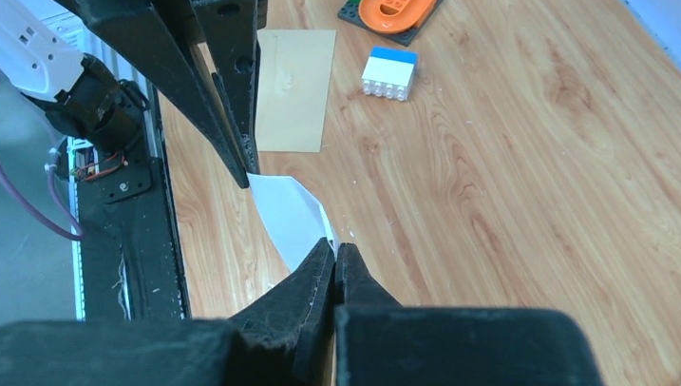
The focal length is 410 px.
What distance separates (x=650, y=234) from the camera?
452mm

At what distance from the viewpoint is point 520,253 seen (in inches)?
18.24

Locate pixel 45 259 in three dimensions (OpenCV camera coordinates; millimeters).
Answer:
(-385, 86, 539)

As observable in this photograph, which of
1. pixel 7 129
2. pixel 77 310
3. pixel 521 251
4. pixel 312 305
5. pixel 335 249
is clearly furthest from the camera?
pixel 7 129

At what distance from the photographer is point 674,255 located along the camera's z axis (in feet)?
1.441

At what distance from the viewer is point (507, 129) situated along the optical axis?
1.741 ft

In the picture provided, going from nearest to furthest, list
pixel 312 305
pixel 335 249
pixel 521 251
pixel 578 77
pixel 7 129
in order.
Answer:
pixel 312 305
pixel 335 249
pixel 521 251
pixel 578 77
pixel 7 129

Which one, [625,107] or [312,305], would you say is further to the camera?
[625,107]

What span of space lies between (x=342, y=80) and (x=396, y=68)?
8.6cm

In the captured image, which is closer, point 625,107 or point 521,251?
point 521,251

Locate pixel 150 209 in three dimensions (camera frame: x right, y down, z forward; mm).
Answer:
(-252, 22, 548)

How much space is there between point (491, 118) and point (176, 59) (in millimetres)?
472

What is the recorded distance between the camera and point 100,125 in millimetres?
531

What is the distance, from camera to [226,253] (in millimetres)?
511

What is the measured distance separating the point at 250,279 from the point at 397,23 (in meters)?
0.413

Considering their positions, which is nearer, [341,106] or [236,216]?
[236,216]

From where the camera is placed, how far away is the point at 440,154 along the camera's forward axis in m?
0.529

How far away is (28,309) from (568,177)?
0.691 m

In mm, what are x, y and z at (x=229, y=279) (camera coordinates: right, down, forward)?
(-134, 104, 497)

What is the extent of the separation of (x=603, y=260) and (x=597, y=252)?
0.036 feet

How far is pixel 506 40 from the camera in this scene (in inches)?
23.28

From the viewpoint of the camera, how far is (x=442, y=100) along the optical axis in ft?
1.845

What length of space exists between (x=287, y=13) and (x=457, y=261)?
0.477 meters
